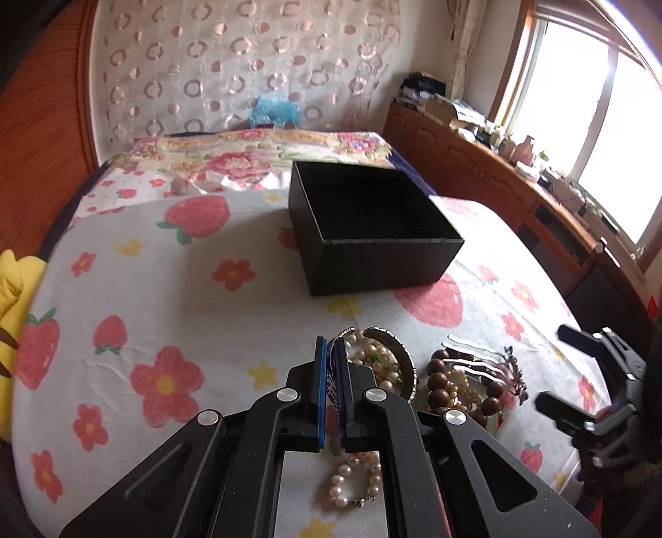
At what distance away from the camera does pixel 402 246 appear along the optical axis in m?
0.175

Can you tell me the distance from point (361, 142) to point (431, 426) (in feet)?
4.597

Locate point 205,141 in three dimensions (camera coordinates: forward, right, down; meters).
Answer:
(1.003, -0.614, -0.688)

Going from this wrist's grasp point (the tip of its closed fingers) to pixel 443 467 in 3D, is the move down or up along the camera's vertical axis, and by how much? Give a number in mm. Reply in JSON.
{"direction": "down", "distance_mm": 18}

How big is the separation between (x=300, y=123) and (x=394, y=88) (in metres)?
0.880

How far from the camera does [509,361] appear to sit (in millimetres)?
181

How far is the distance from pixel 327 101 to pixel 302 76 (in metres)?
0.297

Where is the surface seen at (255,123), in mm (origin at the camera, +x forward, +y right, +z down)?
(1551, -547, -1154)

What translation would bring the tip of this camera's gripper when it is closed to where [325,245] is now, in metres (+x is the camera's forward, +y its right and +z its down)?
(0.025, -0.003, -0.057)

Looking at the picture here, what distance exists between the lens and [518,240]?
0.353m

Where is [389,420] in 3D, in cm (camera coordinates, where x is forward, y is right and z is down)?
(6.4, 1.7, 4.0)

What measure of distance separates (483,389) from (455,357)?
37mm

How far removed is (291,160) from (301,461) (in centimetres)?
106.3

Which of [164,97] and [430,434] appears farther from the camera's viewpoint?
[164,97]

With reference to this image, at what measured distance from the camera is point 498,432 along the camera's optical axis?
14.2cm

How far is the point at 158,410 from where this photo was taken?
116 millimetres

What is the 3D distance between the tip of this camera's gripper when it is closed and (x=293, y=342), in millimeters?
47

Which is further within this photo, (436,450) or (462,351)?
(462,351)

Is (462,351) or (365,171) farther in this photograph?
(365,171)

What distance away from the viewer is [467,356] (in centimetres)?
17.0

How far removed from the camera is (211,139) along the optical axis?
1.014m

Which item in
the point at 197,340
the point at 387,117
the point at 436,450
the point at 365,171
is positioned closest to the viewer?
the point at 436,450

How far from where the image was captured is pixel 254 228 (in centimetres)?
23.8

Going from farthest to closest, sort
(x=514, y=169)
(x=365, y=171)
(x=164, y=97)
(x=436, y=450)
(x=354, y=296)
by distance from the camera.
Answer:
(x=164, y=97) > (x=514, y=169) > (x=365, y=171) > (x=354, y=296) > (x=436, y=450)

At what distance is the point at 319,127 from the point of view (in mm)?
1799

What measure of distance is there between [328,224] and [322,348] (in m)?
0.173

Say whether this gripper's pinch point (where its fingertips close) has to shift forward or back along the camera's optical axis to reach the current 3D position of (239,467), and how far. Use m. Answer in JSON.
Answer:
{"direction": "back", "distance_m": 0.085}
